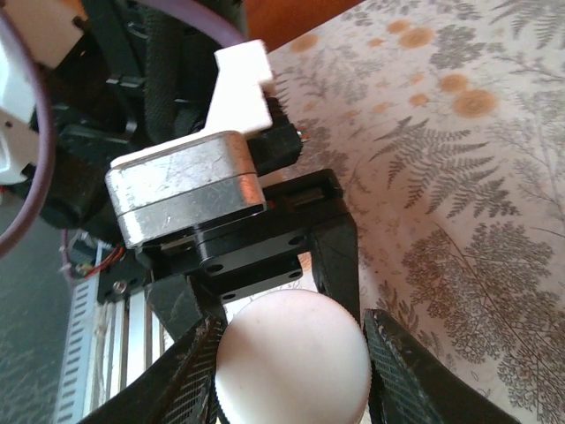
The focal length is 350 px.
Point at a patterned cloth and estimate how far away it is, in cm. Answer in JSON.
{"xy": [430, 101], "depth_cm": 37.8}
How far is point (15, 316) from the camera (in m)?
0.44
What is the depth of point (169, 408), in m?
0.06
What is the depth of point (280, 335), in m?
0.09
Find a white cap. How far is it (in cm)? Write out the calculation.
Position in the image: (293, 366)
Opposite edges: (217, 356), (368, 356)
Apparent span = 368 − 217 = 151 px
Physical span ≈ 3.7 cm
Distance = focal length × physical span ÷ apparent span = 350 × 3.7 ÷ 151 = 8.6 cm
